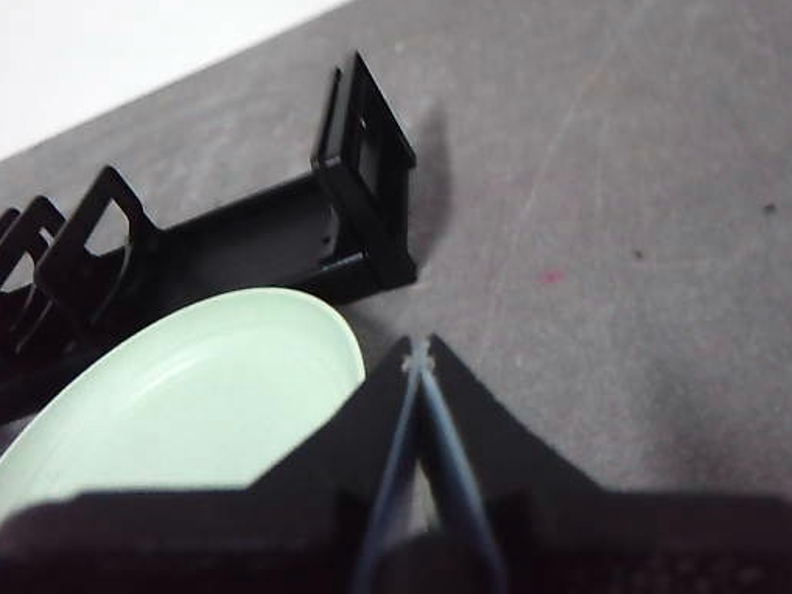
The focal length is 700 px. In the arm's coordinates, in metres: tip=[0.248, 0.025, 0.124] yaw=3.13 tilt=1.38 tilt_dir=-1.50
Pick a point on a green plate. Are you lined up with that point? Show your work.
Green plate: pixel (175, 431)
Going straight down, the gripper lands: below the picture
Offset right in the picture ≈ -0.173 m
Offset up in the picture ≈ 0.126 m
Picture right, in the arm's axes = (cos(yaw), sin(yaw)) = (cos(3.13), sin(3.13)) = (-1.000, 0.012)
Picture up, in the arm's axes = (-sin(yaw), cos(yaw)) = (-0.012, -1.000)
Move = offset right × picture right + offset up × picture up = -0.173 × (-1.000, 0.012) + 0.126 × (-0.012, -1.000) = (0.171, -0.128) m
New position = tip + move = (0.248, 0.025) + (0.171, -0.128) = (0.419, -0.103) m
Length of the move = √(0.171² + (-0.128)²) = 0.214 m
Lined up (within 0.02 m)? 0.214 ≥ 0.02, so no
